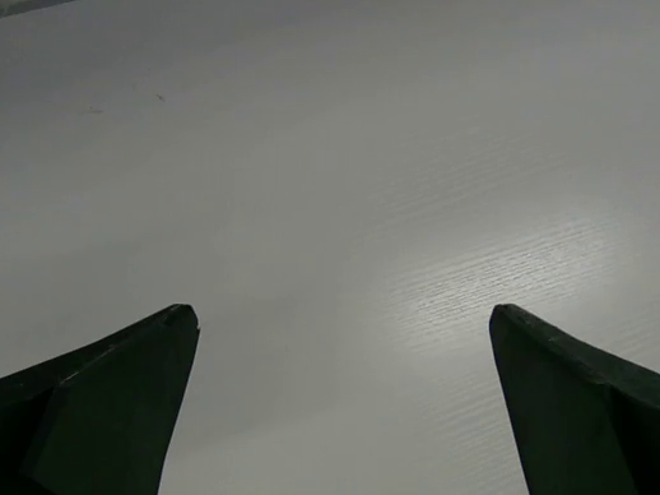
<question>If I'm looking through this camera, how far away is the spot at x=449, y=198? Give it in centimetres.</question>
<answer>36 centimetres</answer>
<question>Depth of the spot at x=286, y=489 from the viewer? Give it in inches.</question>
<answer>11 inches</answer>
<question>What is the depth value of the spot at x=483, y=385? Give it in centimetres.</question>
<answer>31 centimetres</answer>
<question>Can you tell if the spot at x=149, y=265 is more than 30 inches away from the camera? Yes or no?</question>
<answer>no</answer>
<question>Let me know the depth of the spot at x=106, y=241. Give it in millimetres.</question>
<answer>368 millimetres</answer>
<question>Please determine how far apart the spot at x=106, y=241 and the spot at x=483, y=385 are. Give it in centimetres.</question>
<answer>28 centimetres</answer>
